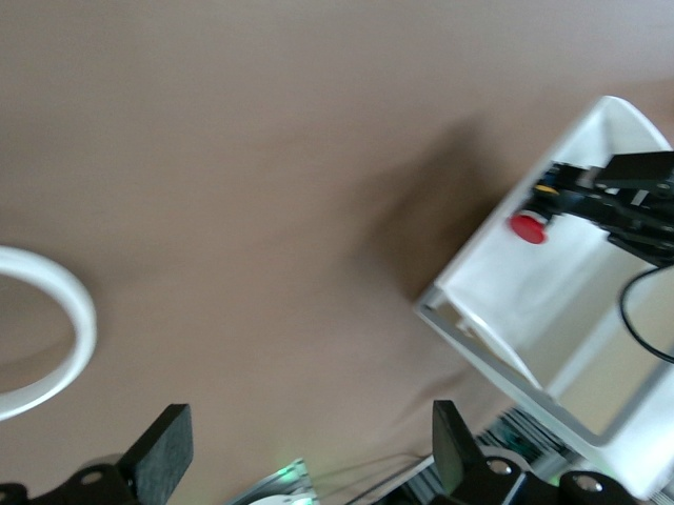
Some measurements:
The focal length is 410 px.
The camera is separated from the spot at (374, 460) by 74 centimeters.
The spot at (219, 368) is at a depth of 48 centimeters.
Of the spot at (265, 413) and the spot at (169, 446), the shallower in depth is the spot at (169, 446).
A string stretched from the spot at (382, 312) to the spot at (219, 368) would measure 23 centimeters.
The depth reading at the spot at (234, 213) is 41 centimeters.
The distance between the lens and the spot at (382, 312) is 58 centimeters.
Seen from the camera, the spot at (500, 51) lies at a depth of 49 centimeters.
